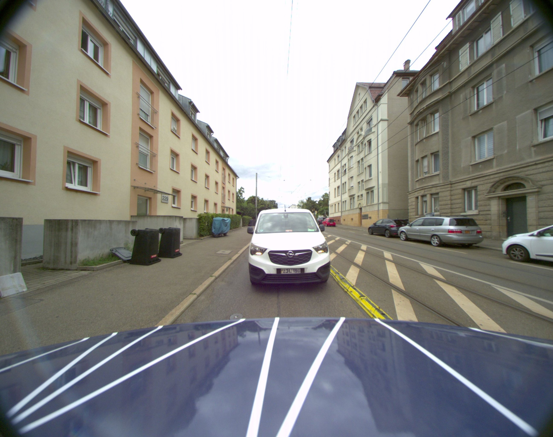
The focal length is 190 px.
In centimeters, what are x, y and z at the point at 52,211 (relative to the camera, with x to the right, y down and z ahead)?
(-734, -31, 633)

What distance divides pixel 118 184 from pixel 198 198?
899cm

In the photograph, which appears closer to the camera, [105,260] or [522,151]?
[105,260]

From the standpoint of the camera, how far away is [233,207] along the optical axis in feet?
103

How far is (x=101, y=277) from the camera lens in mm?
4848

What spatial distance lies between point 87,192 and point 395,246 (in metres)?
14.9

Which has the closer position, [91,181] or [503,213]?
[91,181]

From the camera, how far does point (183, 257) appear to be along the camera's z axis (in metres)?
7.51

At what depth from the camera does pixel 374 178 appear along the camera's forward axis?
24.0m

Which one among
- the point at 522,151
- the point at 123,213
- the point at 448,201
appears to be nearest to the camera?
the point at 123,213

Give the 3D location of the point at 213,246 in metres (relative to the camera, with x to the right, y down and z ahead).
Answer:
(-3.29, 1.36, 10.02)

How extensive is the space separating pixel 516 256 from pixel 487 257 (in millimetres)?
1429

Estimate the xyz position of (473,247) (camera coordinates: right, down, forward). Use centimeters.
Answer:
(982, 136, 974)

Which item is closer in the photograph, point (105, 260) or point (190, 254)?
point (105, 260)

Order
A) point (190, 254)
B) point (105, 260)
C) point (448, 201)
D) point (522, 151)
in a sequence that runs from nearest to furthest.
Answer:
point (105, 260)
point (190, 254)
point (522, 151)
point (448, 201)

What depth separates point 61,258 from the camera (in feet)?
15.5

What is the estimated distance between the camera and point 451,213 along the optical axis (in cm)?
1385

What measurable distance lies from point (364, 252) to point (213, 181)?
18018mm

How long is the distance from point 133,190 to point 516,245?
16.0 meters

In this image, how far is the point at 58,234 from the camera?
4759 mm

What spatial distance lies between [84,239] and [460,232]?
14158 mm

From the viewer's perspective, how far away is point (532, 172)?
9.52 m

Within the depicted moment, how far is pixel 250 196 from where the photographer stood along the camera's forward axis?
41.5 metres
